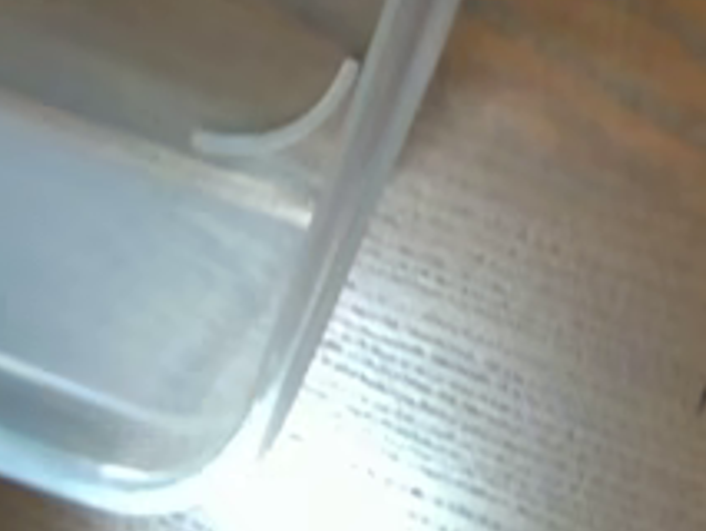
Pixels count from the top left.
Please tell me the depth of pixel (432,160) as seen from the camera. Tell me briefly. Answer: 0.222 meters from the camera.
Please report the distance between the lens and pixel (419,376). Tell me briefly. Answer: 0.236 meters or so.
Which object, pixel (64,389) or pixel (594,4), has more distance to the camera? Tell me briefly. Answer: Pixel (594,4) sits farther back.
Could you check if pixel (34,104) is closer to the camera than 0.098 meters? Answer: No
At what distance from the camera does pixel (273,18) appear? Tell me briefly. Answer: It's roughly 0.220 meters from the lens.
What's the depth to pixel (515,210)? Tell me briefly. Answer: It's 0.221 meters away.
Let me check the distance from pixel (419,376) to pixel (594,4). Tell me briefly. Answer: Somewhere around 0.087 meters.
